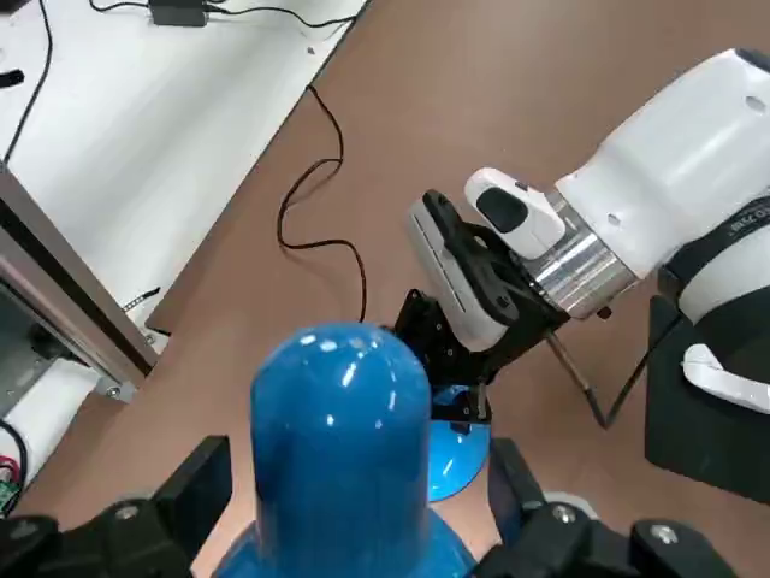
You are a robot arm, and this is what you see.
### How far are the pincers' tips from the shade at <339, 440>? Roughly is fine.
4 centimetres from the fingertips.

